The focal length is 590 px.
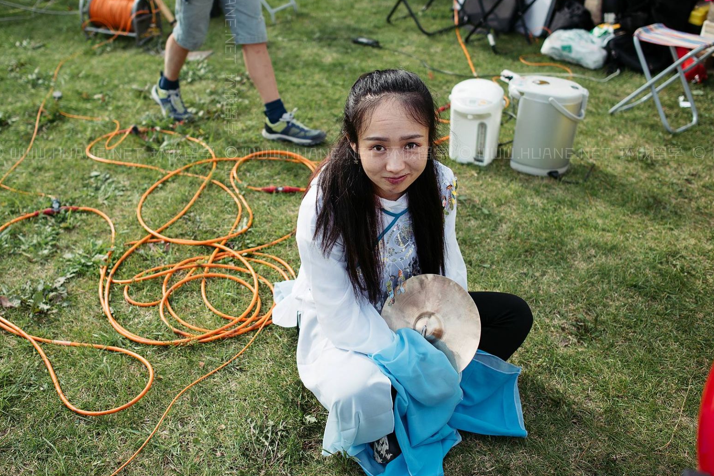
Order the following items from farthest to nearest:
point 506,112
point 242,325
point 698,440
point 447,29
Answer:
point 447,29 → point 506,112 → point 242,325 → point 698,440

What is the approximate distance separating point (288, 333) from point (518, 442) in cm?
100

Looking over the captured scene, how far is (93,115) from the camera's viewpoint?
428 centimetres

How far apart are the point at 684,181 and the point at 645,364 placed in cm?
157

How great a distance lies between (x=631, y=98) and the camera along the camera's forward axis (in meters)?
4.11

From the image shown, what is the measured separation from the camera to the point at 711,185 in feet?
11.2

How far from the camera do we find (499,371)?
2160 mm

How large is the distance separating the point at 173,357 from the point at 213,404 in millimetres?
322

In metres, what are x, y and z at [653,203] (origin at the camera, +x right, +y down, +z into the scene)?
(1.61, -0.19, 3.29)

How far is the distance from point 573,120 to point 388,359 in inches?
83.7

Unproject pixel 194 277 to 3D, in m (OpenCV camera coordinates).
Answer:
(-0.78, 0.19, 2.82)

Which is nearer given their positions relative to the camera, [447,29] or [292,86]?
[292,86]

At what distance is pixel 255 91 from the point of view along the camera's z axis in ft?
15.0

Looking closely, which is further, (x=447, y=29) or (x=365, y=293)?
(x=447, y=29)

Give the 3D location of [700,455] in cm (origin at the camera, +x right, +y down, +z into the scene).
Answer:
(71, 45, 127)

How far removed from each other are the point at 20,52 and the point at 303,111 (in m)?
3.03

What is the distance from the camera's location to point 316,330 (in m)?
2.08

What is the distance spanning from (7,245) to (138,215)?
2.17 feet

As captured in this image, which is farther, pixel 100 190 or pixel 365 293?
pixel 100 190

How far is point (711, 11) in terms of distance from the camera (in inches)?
177

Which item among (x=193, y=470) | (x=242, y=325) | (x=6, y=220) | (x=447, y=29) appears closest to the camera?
(x=193, y=470)

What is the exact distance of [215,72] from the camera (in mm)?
4878

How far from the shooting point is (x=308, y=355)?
2.08 metres
